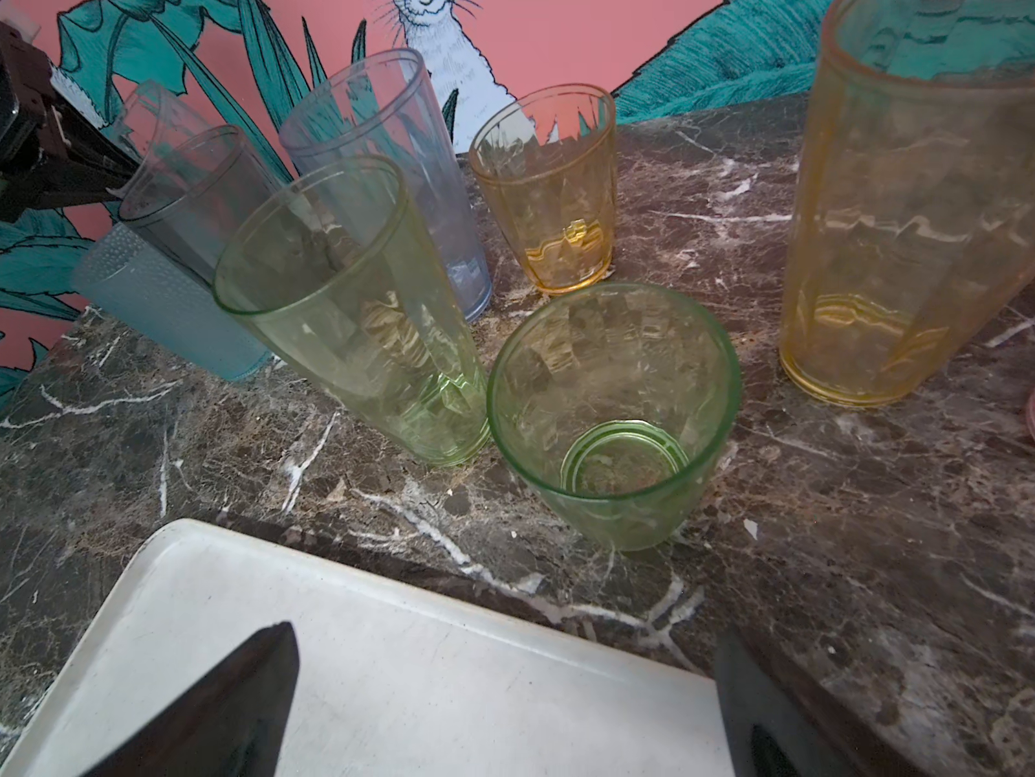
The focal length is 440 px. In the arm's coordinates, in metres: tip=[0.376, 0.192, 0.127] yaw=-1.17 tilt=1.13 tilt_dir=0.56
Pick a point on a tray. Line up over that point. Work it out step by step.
Tray: at (398, 678)
Going straight down, the gripper lands at: (587, 696)
Error right in the image ≈ -0.089 m
Error up in the image ≈ 0.008 m
Image right, in the arm's axes = (cos(yaw), sin(yaw)) = (cos(-1.17), sin(-1.17)) = (0.390, -0.921)
Image up, in the arm's axes = (-sin(yaw), cos(yaw)) = (0.921, 0.390)
Move = error right * image right + error up * image up = -0.089 * (0.390, -0.921) + 0.008 * (0.921, 0.390) = (-0.027, 0.085) m
New position = tip + move = (0.376, 0.192) + (-0.027, 0.085) = (0.349, 0.277) m
Length of the move = sqrt((-0.027)^2 + 0.085^2) = 0.089 m
Lined up already (within 0.02 m)? 0.089 >= 0.02, so no
